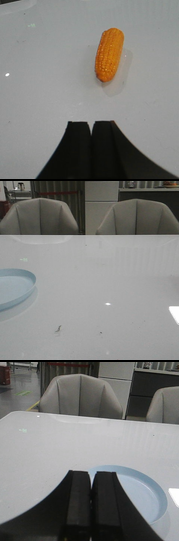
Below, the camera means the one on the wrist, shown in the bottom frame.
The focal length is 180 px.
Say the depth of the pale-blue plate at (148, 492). Around 40.6 cm
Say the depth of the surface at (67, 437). Around 63.7 cm
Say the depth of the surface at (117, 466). Around 46.6 cm
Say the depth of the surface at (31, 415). Around 82.8 cm
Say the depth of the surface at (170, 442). Around 68.4 cm
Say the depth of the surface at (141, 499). Around 38.2 cm
